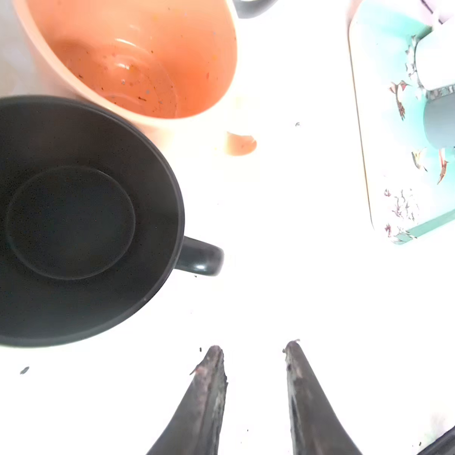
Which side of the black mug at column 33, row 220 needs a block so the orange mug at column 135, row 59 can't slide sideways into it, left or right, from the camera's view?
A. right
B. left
A
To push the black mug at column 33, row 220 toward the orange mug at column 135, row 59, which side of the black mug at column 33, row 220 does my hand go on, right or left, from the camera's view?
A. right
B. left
B
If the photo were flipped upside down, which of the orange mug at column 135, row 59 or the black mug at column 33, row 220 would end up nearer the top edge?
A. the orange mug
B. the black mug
B
